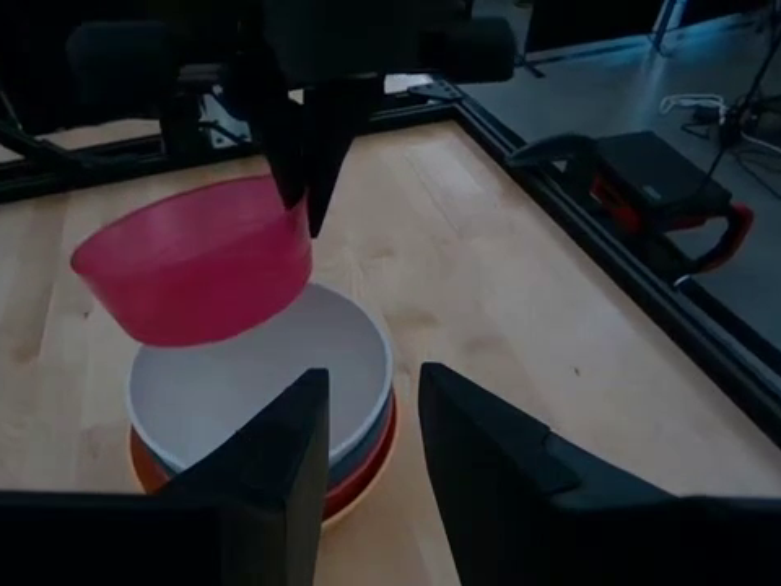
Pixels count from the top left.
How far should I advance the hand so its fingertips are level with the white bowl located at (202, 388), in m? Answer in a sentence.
The forward offset of the white bowl located at (202, 388) from the gripper's fingertips along the gripper's pointing direction is 0.197 m.
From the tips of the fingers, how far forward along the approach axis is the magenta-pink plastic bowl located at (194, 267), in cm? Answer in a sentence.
For the fingertips to be even with the magenta-pink plastic bowl located at (194, 267), the arm must advance 11.3 cm.
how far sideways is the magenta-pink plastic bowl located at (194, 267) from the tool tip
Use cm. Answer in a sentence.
Seen from the wrist camera, the magenta-pink plastic bowl located at (194, 267) is offset from the fingertips by 6.2 cm to the left.
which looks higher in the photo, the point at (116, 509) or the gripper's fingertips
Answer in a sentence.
In the photo, the gripper's fingertips appear higher than the point at (116, 509).
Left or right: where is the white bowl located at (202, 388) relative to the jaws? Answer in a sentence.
From the hand's current position, the white bowl located at (202, 388) is to the left.
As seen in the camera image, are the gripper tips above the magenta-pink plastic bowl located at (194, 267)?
No.
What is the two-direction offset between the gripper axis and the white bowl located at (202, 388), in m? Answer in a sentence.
The alignment correction needed for the white bowl located at (202, 388) in the tool frame is 0.084 m to the left and 0.115 m down.
